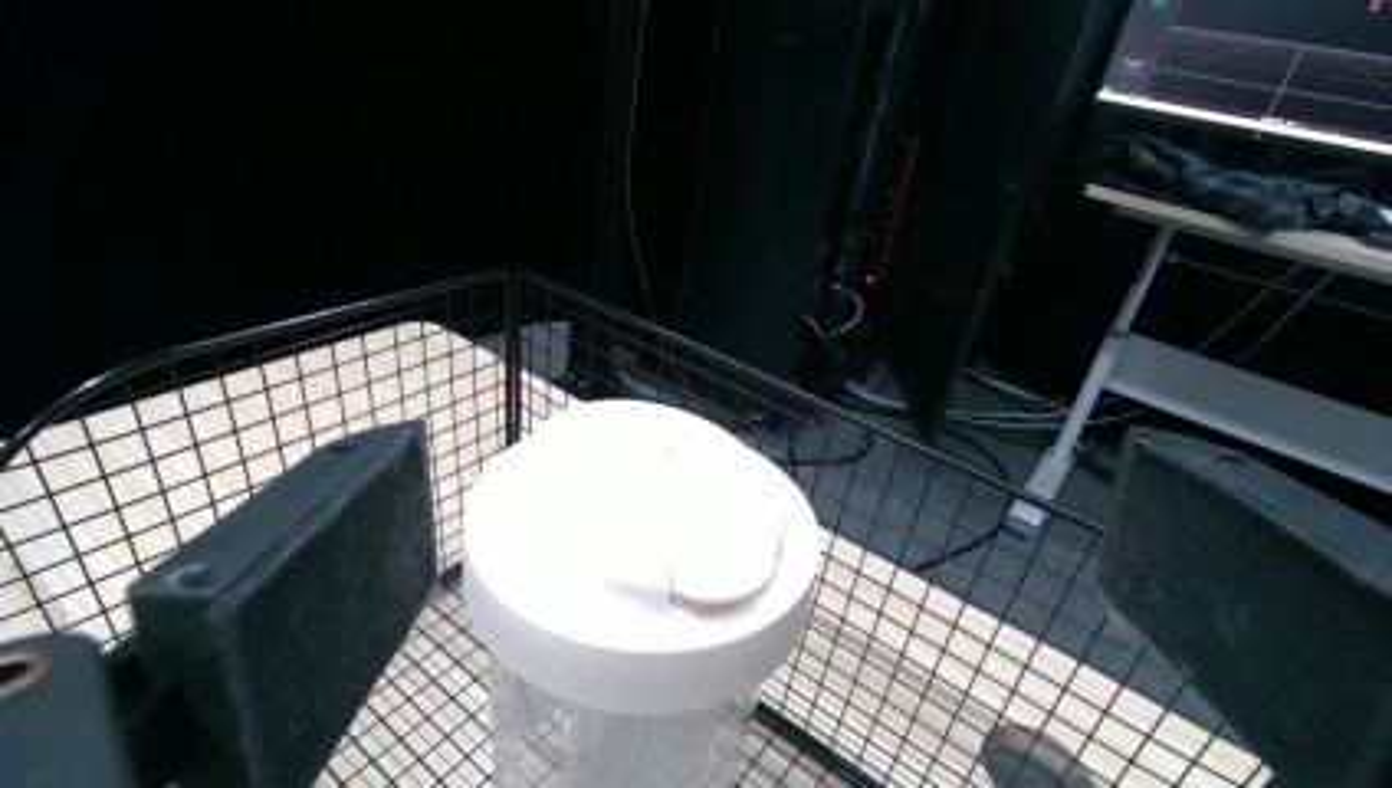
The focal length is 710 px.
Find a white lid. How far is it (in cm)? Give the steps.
Location: (641, 549)
Edges: (467, 558), (819, 558)
Size in the image = 819 - 467 = 352 px
Actual size ≈ 7.9 cm
Depth = focal length × actual size / size in the image = 710 × 7.9 / 352 = 15.9 cm
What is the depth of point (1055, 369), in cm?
175.9
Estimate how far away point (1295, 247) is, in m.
1.08
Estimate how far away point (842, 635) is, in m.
0.37
